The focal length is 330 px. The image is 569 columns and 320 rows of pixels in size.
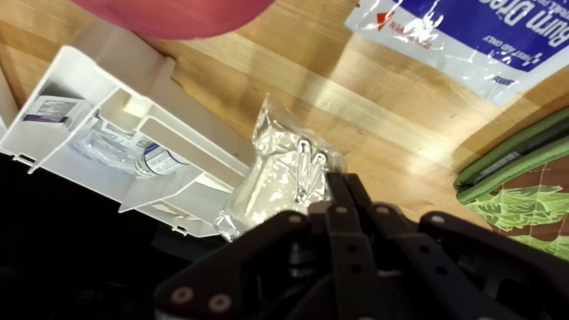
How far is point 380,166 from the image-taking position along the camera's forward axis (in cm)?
28.3

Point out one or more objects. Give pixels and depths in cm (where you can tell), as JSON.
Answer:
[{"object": "clear plastic bag", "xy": [270, 186]}, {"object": "small bottle", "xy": [157, 160], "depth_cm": 26.2}]

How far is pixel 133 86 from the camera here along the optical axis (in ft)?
0.586

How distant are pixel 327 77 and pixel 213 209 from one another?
6.78 inches

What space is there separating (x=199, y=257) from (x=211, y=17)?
0.802 metres

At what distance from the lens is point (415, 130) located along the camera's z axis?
0.236 meters

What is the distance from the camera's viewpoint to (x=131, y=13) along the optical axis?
0.458ft

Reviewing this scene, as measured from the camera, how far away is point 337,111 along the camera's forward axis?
0.763 feet

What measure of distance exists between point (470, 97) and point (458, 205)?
152mm

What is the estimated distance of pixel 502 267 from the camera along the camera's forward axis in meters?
0.100

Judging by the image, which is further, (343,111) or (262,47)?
(343,111)

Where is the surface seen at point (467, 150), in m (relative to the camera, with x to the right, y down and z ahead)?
(0.136, -0.007, 0.244)

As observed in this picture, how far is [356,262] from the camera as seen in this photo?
0.091 metres

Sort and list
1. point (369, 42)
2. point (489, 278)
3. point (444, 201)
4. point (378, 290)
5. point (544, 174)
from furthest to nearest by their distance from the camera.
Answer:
1. point (444, 201)
2. point (544, 174)
3. point (369, 42)
4. point (489, 278)
5. point (378, 290)

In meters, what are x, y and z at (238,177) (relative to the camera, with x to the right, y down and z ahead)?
(-0.036, 0.013, 0.258)

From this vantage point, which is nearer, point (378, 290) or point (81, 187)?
point (378, 290)

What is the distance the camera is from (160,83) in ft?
0.653

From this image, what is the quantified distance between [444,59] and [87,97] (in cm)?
25.9
